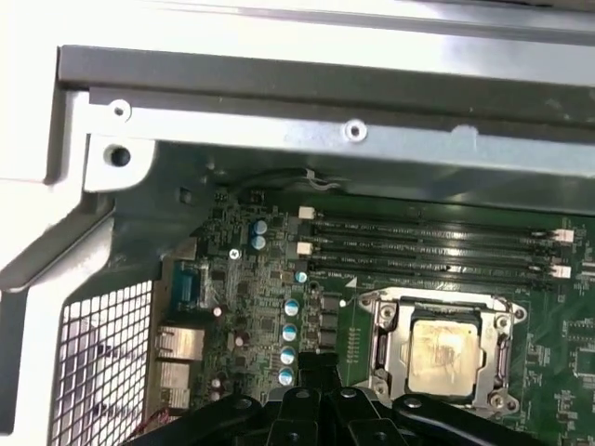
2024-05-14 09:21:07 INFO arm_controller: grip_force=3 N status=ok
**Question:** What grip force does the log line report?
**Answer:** The log line reports a grip force of 3 N.

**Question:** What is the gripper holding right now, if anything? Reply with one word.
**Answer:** Nothing

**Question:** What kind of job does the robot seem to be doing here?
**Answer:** Working inside a computer

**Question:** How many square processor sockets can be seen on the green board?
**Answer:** Just one

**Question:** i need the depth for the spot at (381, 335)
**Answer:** about 22.0 cm

